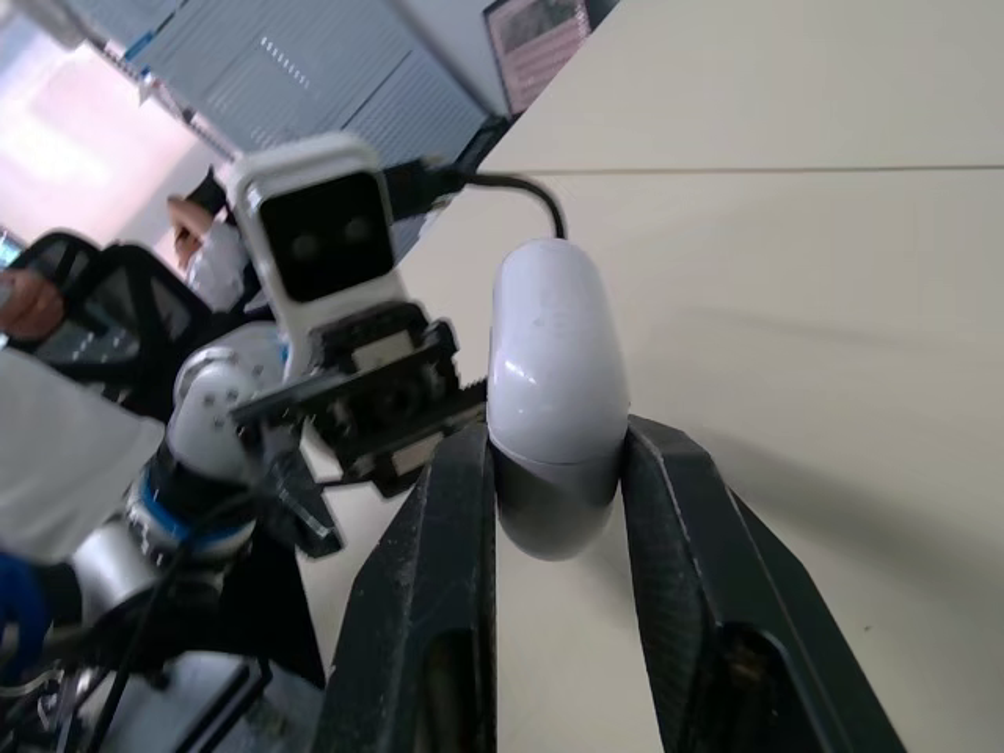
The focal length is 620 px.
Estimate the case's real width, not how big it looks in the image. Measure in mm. Roughly 20 millimetres
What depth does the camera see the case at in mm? Roughly 83 millimetres
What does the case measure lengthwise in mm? Roughly 55 millimetres
